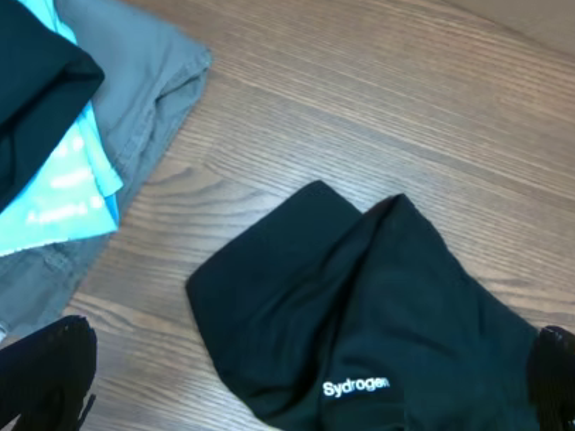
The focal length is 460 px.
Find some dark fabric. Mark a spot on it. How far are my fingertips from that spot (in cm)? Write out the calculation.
Where the fingertips would meet: pixel (311, 343), depth ≈ 9.5 cm
Dark fabric: pixel (336, 300), depth ≈ 38.7 cm
Forward = object depth − fingertip depth = 38.7 − 9.5 = 29.2 cm
Right of the fingertips ≈ 1.9 cm
Down from the fingertips ≈ 6.7 cm
Distance = √(forward² + right² + down²) = √(29.2² + 1.9² + 6.7²) = 30.0 cm
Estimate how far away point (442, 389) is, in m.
0.391
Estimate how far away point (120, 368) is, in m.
0.352
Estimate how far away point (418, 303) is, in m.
0.401
